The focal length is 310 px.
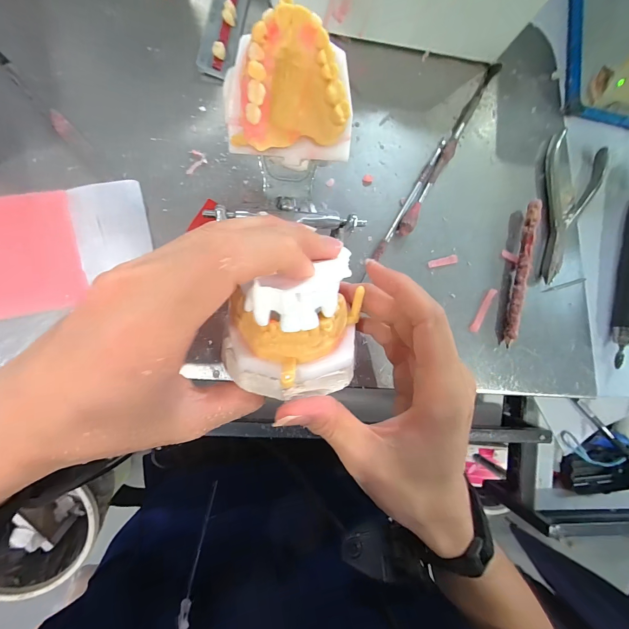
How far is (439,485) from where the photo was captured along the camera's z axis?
0.526ft

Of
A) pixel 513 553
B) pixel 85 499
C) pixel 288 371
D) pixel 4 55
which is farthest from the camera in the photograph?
pixel 513 553

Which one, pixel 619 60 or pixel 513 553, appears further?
pixel 513 553

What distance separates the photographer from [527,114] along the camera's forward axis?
27.2cm

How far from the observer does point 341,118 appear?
0.164m

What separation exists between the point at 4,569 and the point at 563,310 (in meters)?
1.134

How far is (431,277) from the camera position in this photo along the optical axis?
25.0 centimetres

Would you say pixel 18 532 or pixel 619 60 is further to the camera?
pixel 18 532

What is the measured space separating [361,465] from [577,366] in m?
0.244

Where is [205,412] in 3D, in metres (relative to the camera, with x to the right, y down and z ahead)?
(-0.050, 0.045, 0.143)

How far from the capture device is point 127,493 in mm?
423

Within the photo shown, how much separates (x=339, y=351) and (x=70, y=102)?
0.240 metres

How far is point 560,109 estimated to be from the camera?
0.913 ft

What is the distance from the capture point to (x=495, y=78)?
0.871 feet

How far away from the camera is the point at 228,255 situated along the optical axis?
9.1 cm

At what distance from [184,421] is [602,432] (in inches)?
22.49

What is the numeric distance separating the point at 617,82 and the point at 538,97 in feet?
0.168

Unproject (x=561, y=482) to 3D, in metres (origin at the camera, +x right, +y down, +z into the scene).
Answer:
(0.347, 0.237, 0.439)

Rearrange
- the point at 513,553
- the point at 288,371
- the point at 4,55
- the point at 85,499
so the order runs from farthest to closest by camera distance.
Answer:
the point at 513,553, the point at 85,499, the point at 4,55, the point at 288,371

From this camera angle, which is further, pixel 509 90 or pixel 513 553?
pixel 513 553

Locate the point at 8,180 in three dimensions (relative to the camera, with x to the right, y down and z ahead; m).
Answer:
(-0.196, -0.086, 0.200)

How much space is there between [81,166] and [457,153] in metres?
0.278

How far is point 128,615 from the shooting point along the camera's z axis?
24.9cm
